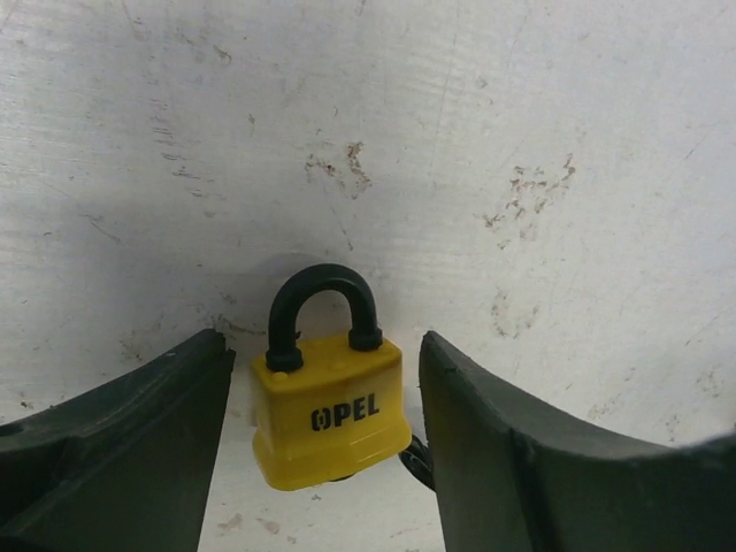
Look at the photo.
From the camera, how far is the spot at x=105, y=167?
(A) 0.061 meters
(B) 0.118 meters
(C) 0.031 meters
B
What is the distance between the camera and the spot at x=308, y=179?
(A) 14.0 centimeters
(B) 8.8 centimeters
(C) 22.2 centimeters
A
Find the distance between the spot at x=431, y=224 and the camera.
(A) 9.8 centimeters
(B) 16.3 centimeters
B
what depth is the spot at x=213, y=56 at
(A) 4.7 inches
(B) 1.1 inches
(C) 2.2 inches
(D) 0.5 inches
A
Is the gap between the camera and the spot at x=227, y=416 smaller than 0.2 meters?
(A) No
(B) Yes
B
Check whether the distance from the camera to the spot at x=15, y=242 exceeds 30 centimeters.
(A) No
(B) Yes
A
